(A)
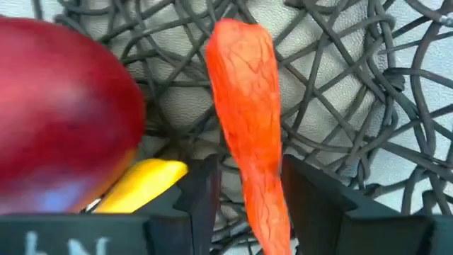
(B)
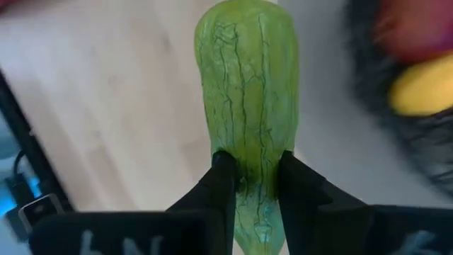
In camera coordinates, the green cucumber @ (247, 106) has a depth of 9 centimeters.
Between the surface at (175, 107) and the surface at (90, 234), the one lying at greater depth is the surface at (175, 107).
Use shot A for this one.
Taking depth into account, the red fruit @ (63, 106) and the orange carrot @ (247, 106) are 7 centimeters apart.
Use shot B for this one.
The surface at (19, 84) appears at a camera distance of 31 centimeters.
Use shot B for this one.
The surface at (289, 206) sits 6 centimeters from the camera.
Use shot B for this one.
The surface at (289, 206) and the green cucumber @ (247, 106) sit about 4 centimeters from each other.
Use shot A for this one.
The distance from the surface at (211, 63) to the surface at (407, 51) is 12 centimeters.
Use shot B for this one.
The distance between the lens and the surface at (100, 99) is 30 centimeters.
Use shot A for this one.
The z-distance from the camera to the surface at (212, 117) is 14 centimeters.
